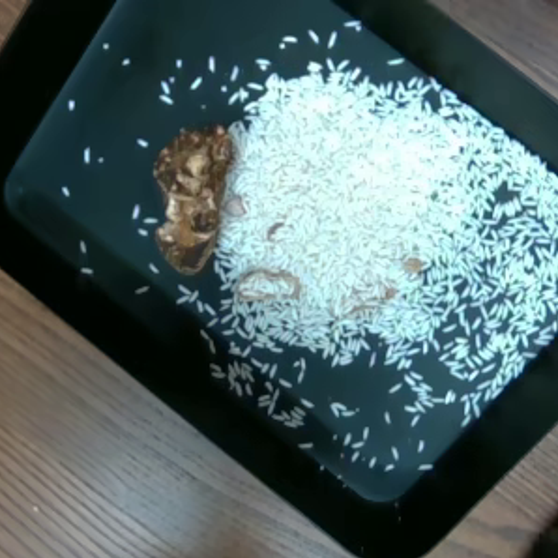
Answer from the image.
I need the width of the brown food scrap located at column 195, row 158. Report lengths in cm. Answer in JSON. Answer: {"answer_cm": 2.5}
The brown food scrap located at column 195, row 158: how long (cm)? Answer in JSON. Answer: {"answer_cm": 5.9}
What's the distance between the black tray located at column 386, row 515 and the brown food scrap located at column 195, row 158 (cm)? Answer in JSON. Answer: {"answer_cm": 18.5}
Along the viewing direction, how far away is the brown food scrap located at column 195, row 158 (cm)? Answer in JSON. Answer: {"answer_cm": 25.3}
